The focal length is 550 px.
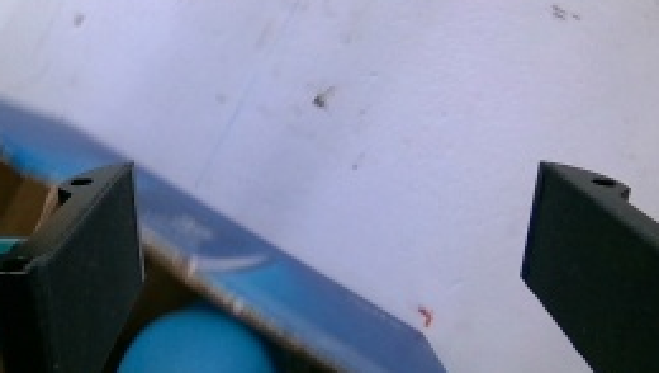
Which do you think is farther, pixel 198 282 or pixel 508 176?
pixel 508 176

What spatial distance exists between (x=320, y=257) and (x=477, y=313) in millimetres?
93

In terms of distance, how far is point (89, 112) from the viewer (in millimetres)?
319

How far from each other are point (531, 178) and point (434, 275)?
76mm

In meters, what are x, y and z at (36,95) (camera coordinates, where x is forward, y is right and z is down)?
(0.320, -0.179, -0.056)

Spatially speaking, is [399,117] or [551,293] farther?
[399,117]

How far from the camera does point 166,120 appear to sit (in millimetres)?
319

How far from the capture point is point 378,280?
31.5 cm

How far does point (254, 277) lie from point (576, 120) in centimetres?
21.7

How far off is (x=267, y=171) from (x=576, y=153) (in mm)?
174

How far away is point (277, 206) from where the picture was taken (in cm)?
31.7

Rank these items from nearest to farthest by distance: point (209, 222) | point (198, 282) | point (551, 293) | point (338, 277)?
1. point (551, 293)
2. point (198, 282)
3. point (209, 222)
4. point (338, 277)

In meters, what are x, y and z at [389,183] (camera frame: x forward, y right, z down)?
(0.317, 0.033, -0.001)

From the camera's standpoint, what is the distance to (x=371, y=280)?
0.32 m

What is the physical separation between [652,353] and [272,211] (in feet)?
0.82

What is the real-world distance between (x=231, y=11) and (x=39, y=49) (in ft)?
0.40

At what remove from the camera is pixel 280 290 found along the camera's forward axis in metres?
0.20

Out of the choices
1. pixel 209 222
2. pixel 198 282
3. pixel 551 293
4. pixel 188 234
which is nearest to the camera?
pixel 551 293

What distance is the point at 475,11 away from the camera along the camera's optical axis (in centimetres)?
32.2

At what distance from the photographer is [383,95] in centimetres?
32.0

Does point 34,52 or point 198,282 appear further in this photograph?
point 34,52

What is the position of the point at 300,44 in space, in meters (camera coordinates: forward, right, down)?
(0.321, -0.018, -0.083)

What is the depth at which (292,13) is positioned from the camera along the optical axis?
32.1 centimetres
